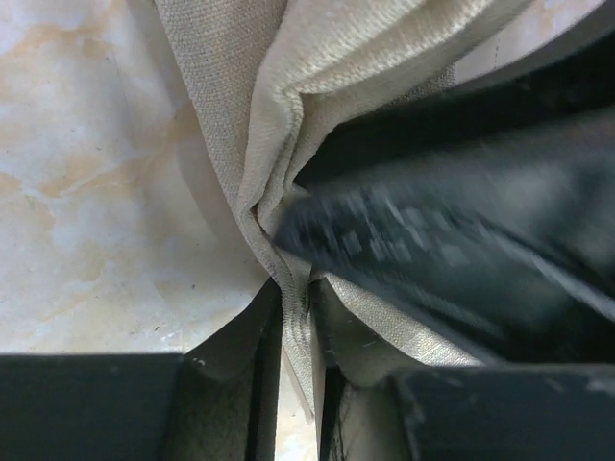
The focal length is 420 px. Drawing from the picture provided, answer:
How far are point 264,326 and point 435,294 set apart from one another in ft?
0.13

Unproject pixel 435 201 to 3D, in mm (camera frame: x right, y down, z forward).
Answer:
(26, -6, 85)

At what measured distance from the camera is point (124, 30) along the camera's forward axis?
9.5cm

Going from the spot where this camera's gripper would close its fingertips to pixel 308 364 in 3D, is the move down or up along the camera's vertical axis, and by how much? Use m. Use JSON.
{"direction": "down", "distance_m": 0.037}

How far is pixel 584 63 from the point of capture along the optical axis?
8.3cm

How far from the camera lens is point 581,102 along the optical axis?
83 millimetres

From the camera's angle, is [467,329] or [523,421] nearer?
[523,421]

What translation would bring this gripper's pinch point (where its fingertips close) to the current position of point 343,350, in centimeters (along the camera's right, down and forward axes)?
(1.1, 0.4, -6.8)

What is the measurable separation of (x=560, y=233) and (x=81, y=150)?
4.30 inches

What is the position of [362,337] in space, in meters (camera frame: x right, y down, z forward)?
(0.012, 0.023, 0.089)

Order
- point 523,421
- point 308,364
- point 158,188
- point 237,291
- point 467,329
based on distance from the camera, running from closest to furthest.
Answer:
point 523,421 < point 467,329 < point 158,188 < point 237,291 < point 308,364

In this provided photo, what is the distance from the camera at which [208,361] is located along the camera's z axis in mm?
73

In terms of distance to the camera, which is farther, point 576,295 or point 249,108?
point 249,108

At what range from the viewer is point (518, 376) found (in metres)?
0.03

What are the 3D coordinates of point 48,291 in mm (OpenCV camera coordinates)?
(-71, 17, 111)

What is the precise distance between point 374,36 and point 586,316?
2.96 inches

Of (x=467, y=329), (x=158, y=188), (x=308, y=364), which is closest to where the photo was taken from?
(x=467, y=329)

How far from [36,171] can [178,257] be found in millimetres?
45

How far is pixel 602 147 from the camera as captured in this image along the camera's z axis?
73mm

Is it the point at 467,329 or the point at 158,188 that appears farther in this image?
the point at 158,188

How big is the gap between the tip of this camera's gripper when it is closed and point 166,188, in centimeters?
5.8

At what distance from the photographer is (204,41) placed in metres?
0.10

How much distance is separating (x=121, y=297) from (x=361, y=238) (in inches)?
3.09

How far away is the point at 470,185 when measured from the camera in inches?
3.22

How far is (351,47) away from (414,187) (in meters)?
0.04

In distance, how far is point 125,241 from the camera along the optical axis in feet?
0.38

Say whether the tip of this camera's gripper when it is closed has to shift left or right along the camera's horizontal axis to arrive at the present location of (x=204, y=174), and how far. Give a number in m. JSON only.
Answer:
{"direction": "left", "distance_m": 0.026}
